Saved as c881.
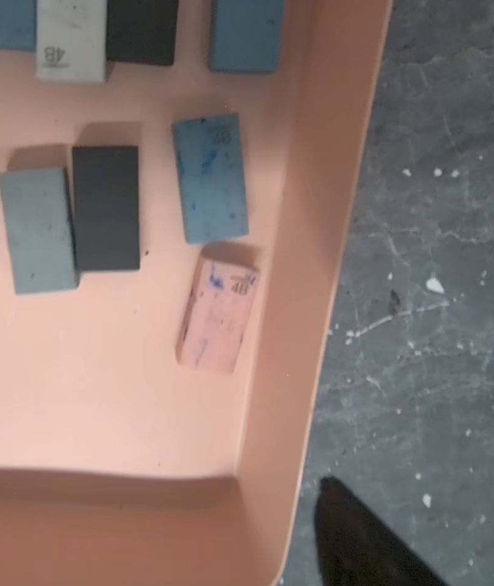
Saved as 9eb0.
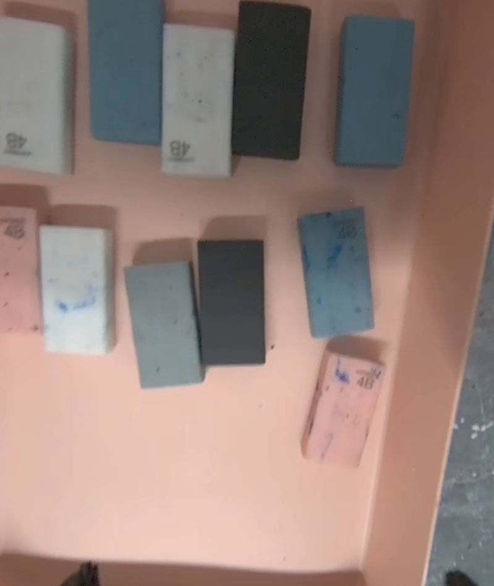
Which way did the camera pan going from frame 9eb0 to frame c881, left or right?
right
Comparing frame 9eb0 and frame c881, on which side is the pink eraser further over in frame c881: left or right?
left
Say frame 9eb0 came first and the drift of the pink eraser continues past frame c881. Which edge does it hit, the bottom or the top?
the top
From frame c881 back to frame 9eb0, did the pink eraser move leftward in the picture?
no
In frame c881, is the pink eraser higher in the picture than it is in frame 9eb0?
yes
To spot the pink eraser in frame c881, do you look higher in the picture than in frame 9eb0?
yes
